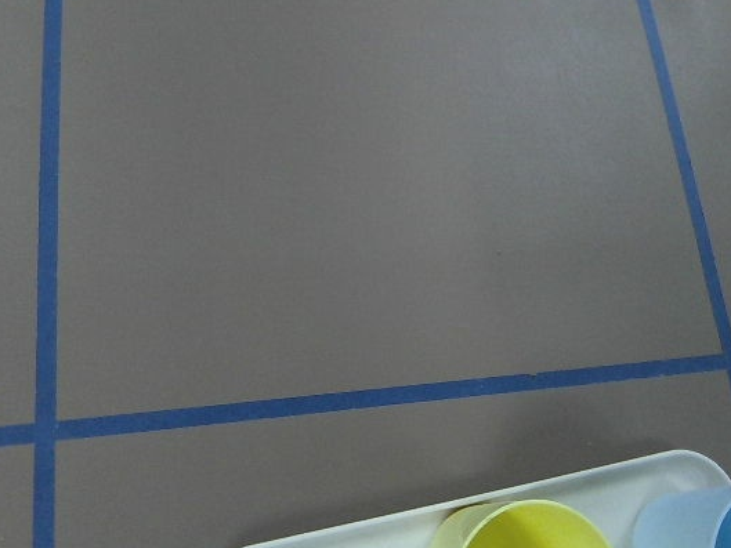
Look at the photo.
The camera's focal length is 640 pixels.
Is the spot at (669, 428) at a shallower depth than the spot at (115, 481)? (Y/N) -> N
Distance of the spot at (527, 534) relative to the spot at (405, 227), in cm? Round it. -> 18
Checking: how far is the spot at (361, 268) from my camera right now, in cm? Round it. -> 38
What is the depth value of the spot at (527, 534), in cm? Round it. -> 33
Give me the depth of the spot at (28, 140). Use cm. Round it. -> 37
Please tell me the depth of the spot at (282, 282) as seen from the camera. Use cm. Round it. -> 37
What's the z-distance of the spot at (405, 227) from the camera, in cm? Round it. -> 39
